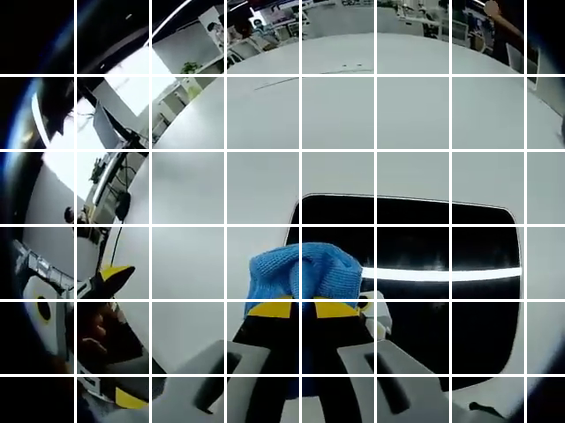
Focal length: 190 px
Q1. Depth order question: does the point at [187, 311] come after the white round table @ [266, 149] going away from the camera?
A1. No

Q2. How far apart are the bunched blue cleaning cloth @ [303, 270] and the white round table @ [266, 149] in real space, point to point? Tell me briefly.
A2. Somewhere around 18.1 centimeters.

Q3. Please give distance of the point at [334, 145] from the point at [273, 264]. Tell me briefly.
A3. Just about 15.3 centimeters.

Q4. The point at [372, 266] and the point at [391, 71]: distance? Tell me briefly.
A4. Around 38.5 centimeters, point to point.

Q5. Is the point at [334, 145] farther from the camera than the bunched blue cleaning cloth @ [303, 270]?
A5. Yes

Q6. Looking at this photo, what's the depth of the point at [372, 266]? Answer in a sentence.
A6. The camera is 12.5 centimeters from the point at [372, 266].

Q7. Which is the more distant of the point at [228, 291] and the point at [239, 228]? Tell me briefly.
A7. The point at [239, 228], I'd say.

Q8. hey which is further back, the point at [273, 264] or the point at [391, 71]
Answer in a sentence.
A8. It's the point at [391, 71].

